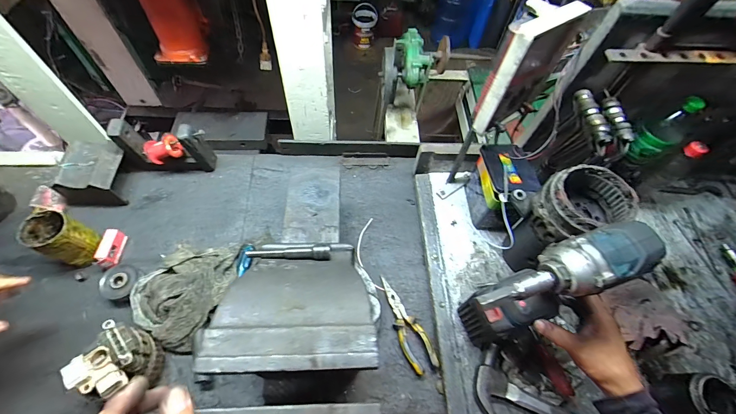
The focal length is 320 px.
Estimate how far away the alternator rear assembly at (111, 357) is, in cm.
51.0
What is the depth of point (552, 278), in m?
0.375
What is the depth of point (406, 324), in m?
0.606
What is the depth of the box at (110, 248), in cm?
64.3
